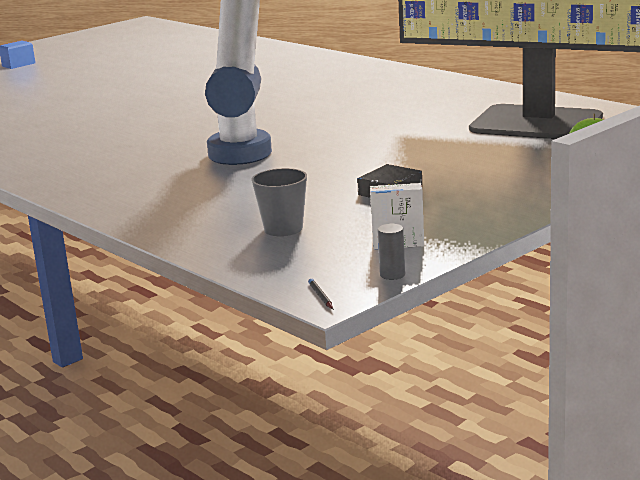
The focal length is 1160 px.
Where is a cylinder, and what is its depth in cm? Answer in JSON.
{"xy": [391, 251], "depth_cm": 153.8}
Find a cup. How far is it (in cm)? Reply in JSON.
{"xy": [281, 200], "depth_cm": 169.4}
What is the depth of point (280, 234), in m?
1.723
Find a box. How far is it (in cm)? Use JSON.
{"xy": [398, 210], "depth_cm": 163.1}
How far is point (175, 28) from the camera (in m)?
3.193
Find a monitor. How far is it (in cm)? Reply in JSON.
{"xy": [538, 43], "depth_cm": 209.9}
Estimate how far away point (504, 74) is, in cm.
421.7
